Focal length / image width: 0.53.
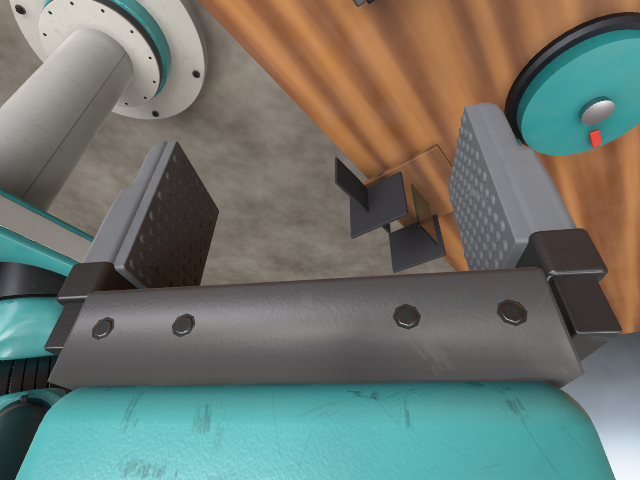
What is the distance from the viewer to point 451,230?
62.0 centimetres

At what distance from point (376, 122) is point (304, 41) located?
0.432ft

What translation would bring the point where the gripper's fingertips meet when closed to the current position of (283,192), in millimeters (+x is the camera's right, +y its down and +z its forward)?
(-174, -198, 1519)

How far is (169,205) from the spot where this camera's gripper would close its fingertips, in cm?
5.4

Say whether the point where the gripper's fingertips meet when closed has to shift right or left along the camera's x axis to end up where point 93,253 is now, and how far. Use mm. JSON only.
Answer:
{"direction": "left", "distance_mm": 61}

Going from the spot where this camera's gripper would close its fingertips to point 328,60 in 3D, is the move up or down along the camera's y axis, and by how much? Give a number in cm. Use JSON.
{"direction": "up", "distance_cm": 17.0}

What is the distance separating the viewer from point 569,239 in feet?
0.24

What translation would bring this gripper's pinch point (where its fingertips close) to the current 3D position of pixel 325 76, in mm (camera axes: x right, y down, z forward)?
(6, -159, 267)

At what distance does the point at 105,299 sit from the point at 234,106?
4.387 ft

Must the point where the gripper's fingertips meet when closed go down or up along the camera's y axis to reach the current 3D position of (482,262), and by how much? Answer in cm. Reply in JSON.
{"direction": "down", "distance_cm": 3.4}

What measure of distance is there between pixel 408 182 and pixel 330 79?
19.5cm

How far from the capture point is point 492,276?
0.06 metres

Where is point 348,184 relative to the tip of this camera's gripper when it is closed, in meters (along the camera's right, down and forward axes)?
(0.039, -0.049, 0.347)

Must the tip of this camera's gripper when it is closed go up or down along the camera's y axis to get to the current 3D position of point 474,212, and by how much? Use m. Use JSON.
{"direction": "down", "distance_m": 0.019}

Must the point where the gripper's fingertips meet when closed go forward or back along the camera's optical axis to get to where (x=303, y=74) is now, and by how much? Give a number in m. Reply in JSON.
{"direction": "forward", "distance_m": 0.266}

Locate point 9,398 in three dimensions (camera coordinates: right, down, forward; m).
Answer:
(-0.486, 0.248, 0.543)

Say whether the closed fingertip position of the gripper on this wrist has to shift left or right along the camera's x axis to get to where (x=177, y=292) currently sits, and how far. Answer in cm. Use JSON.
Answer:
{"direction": "left", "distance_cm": 3.1}

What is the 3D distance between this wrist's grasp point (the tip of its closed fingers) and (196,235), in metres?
0.05

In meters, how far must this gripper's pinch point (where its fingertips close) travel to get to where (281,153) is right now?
1.38

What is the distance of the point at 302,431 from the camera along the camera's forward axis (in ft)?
0.18
